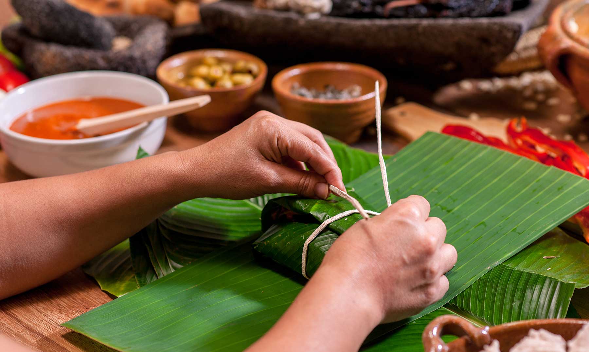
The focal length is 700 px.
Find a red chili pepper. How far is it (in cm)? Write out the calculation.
Location: (484, 139)
Edge pixels: (445, 126), (538, 158)
Span in the image = √((538 − 445)² + (158 − 126)²) = 98 px
Physical span ≈ 12.0 cm
Distance from the camera = focal length × physical span ÷ span in the image = 700 × 12.0 ÷ 98 = 85.7 cm
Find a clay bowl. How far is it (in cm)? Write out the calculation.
Location: (330, 110)
Edge pixels: (272, 88), (382, 103)
Span in the image = √((382 − 272)² + (103 − 88)²) = 111 px
Physical span ≈ 14.5 cm
Distance from the camera = focal length × physical span ÷ span in the image = 700 × 14.5 ÷ 111 = 91.4 cm
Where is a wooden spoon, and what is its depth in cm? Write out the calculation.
Location: (138, 115)
Edge pixels: (75, 129), (210, 100)
Span in the image = √((210 − 75)² + (129 − 100)²) = 138 px
Physical span ≈ 16.5 cm
Distance from the camera = focal length × physical span ÷ span in the image = 700 × 16.5 ÷ 138 = 83.7 cm
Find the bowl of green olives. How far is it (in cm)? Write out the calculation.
Location: (214, 82)
Edge pixels: (157, 77), (261, 89)
Span in the image = √((261 − 157)² + (89 − 77)²) = 105 px
Physical span ≈ 14.5 cm
Distance from the camera = focal length × physical span ÷ span in the image = 700 × 14.5 ÷ 105 = 96.7 cm
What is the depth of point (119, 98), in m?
0.935
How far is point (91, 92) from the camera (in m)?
0.942
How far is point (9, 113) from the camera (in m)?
0.861
